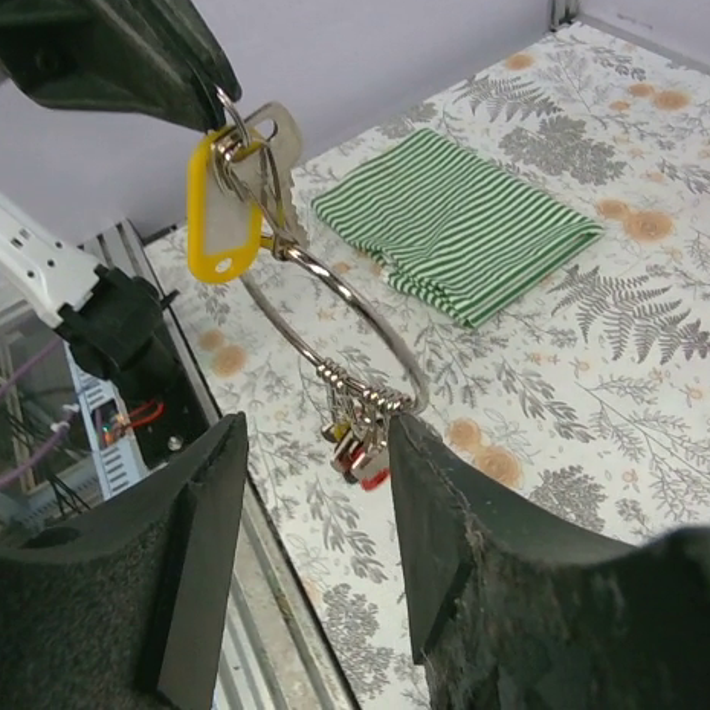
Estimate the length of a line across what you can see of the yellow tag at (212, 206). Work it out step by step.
Actual size ≈ 1.7 cm
Edge pixels: (188, 206), (257, 206)
Apparent size = 257 − 188 = 69 px
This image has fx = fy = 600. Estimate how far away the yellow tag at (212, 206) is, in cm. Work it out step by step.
Distance = focal length × actual size ÷ apparent size = 600 × 1.7 ÷ 69 = 14.8 cm
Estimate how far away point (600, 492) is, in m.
0.456
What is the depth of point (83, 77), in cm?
16.1
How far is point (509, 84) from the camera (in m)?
0.803
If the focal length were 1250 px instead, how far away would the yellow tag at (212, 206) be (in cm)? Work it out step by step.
Distance = focal length × actual size ÷ apparent size = 1250 × 1.7 ÷ 69 = 30.8 cm
